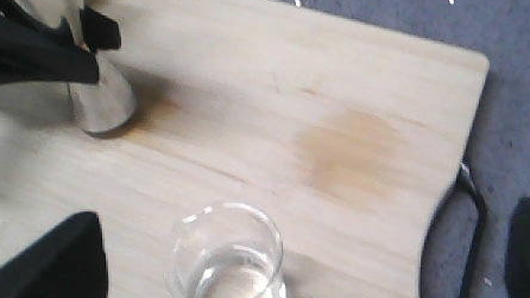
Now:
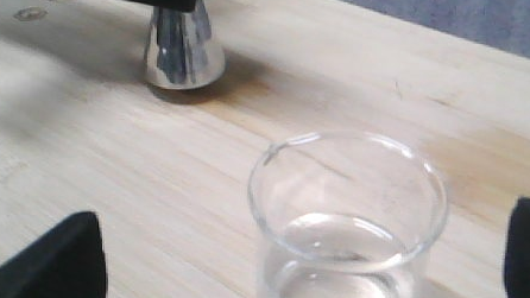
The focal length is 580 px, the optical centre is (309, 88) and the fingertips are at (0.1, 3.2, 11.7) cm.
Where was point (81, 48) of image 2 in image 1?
[16, 95]
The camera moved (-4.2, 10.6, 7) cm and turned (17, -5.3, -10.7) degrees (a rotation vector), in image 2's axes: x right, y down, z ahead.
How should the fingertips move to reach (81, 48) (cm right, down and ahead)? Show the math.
Match in image 1: (16, 95)
Lens distortion: small
Corrected for the turn = (16, 95) rotated by (-17, 5.3, 10.7) degrees = (60, 217)
Parallax in y = 217 - 48 = 169 px
Pixels from centre = 217 - 88 = 129 px
Depth = (focal length · move down - pixels from centre · move ahead) / parallax = (580 · 10.6 - 129 · 7) / 169 = (6148 - 903) / 169 = 5245 / 169 = 31.0 cm
Right of the camera = (x - centre x) · depth / focal length = (81 - 309) · 31.0 / 580 = -12.2 cm
Down from the camera = (y - centre y) · depth / focal length = (48 - 88) · 31.0 / 580 = -2.1 cm
From the fingertips = (right, down, depth) - fingertips = (-12.2, -2.1, 31.0) - (0.1, 3.2, 11.7) = (-12.3, -5.3, 19.3) cm
If I closed now, would that point be between the fingertips? no
